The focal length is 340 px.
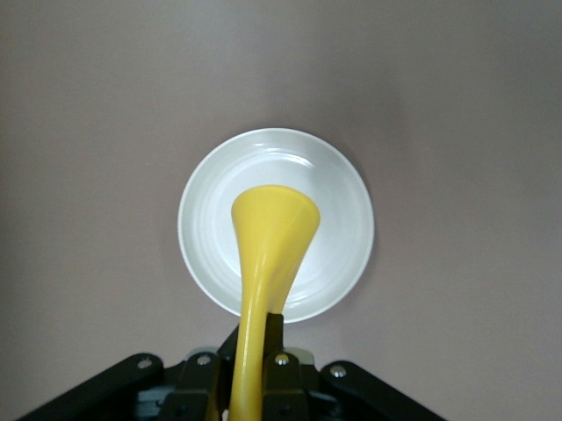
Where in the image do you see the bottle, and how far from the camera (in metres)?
(267, 245), 0.144 metres

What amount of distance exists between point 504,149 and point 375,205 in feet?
0.465

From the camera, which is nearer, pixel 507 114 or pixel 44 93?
pixel 507 114

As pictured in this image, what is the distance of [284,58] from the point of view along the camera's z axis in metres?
0.361

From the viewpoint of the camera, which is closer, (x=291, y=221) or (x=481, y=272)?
(x=291, y=221)

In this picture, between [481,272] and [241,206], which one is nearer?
[241,206]

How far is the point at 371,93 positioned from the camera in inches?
13.93

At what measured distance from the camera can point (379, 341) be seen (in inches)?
14.36

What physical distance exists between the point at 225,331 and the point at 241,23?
13.38 inches

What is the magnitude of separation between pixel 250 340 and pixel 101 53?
0.395 m

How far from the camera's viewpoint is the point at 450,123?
0.347 meters

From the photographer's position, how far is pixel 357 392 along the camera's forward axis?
10.0 centimetres

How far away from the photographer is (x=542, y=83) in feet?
1.106

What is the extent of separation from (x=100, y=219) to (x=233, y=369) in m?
0.338

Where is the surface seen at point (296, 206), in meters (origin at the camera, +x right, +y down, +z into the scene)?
(0.006, -0.002, 0.157)

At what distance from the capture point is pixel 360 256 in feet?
1.152

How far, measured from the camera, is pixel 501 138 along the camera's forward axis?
343 mm

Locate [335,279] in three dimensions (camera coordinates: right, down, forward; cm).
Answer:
(5.4, 7.1, 35.6)
